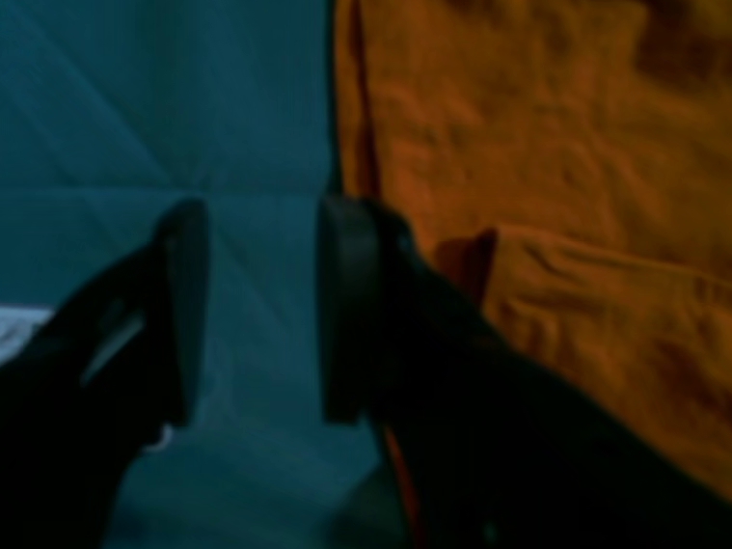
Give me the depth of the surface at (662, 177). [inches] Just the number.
9.3
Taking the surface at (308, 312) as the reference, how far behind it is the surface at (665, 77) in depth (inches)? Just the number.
1.6
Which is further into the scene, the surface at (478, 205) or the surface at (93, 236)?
surface at (478, 205)
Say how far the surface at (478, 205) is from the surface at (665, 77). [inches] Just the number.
3.9
